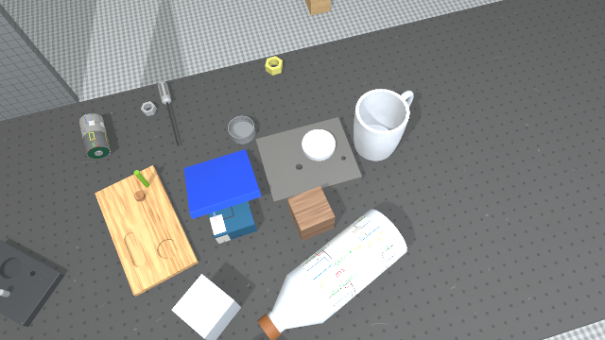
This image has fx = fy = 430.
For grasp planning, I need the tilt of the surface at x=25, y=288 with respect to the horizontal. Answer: 0 degrees.
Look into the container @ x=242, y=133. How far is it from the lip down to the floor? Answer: 0.5 in.
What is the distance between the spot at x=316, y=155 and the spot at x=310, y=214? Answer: 3.9 in.
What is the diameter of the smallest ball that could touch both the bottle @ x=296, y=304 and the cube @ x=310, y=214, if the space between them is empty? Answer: 0.7 in.
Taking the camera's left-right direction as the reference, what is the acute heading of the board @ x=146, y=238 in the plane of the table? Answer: 61 degrees.
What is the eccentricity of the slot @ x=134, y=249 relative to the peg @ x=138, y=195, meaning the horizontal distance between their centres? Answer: 3.0 in.
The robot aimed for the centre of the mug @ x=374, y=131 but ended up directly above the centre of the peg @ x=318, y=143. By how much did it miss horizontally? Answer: 3.4 in.
